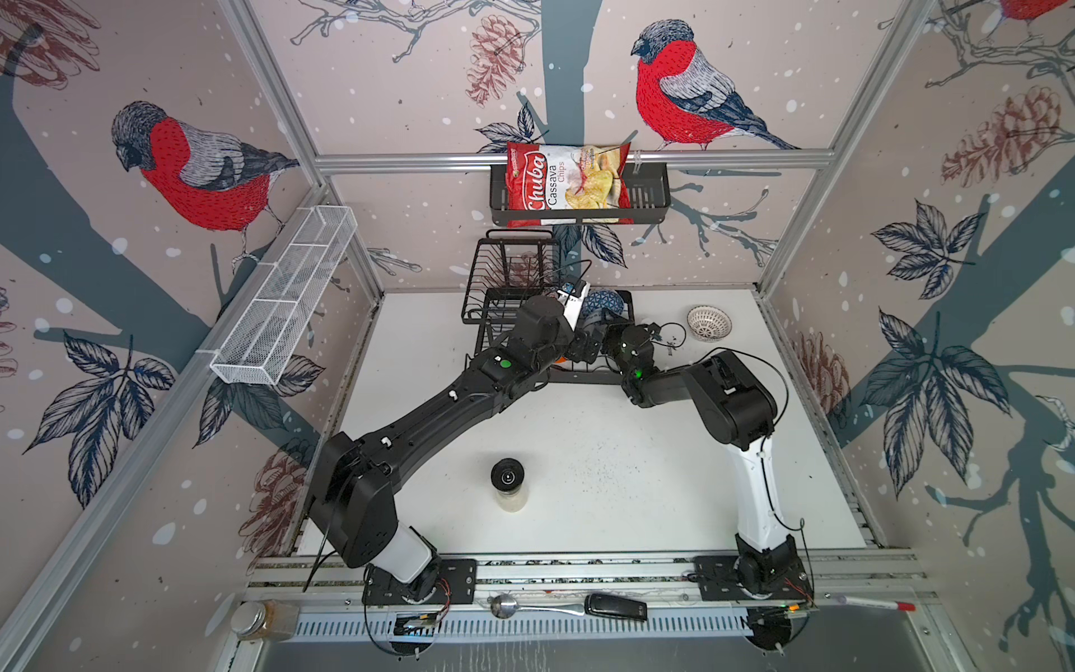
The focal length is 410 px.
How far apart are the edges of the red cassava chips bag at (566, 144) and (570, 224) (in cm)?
16.8
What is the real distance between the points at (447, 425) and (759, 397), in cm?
45.2
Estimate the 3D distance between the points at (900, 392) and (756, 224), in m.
0.535
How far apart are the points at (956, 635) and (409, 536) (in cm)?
92.9
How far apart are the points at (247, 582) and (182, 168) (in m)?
0.729
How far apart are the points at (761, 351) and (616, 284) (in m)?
0.453
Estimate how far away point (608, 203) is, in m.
0.908
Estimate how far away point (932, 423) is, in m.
0.727
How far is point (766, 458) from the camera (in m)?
0.612
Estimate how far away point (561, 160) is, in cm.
88.3
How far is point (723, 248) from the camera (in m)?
1.197
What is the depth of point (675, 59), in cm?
84.3
